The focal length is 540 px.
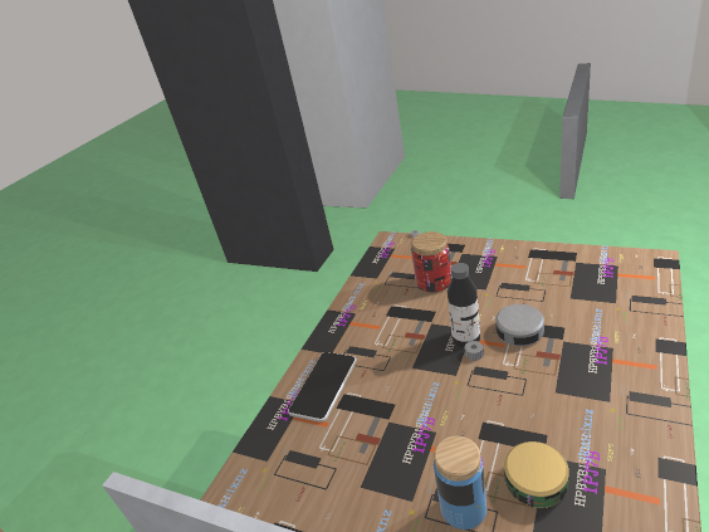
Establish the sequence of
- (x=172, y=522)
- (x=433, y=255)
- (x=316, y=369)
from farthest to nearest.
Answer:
(x=433, y=255) → (x=316, y=369) → (x=172, y=522)

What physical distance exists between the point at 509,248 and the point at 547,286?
0.520 ft

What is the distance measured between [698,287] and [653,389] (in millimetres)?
1531

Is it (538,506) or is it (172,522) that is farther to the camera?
(538,506)

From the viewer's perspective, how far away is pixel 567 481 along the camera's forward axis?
722mm

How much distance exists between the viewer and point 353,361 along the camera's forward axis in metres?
1.012

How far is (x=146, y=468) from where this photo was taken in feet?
6.183

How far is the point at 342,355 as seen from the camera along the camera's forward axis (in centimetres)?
103.1

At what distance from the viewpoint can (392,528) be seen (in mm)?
745

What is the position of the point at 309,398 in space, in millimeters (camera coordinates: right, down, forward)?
(-78, 231, 958)

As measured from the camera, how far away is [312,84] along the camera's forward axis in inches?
109.94

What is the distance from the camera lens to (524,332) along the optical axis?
955 mm

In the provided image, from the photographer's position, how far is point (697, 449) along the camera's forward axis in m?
1.563

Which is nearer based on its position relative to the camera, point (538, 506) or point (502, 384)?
point (538, 506)

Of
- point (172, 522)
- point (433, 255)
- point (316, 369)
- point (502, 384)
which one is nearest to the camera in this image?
point (172, 522)

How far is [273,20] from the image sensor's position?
2.164 meters

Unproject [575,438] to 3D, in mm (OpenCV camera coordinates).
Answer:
(328, 256, 805)

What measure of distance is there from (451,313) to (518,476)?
311mm

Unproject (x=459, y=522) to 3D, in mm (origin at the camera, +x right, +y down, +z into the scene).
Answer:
(137, 335, 712)

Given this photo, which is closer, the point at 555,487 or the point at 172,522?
the point at 172,522

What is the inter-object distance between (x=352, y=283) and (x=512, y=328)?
0.394 metres

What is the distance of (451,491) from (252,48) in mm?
1873

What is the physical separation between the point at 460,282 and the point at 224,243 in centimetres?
208.0
